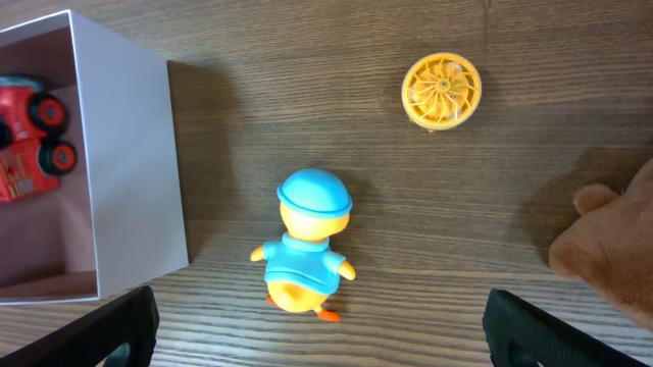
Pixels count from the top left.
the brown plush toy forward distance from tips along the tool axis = 7.7 cm.
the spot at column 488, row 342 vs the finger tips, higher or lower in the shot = Lower.
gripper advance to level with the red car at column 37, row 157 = 20.2 cm.
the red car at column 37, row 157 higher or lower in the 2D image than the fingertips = Higher.
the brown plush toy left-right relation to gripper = Right.
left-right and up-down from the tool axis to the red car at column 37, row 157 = Left 25.7 cm and down 3.0 cm.
